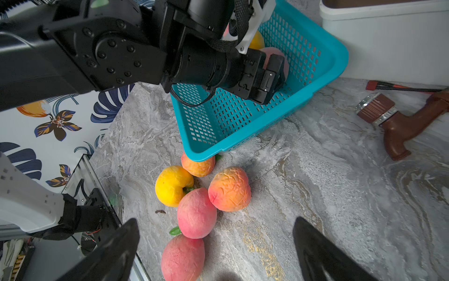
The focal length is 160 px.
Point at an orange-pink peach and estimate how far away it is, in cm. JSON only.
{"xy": [229, 189], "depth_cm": 25.0}
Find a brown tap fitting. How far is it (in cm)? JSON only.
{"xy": [376, 109], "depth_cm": 21.9}
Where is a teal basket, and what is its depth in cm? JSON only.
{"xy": [217, 125], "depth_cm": 37.6}
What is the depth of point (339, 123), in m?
0.264
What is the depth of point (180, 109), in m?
0.308
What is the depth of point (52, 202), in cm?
35.2
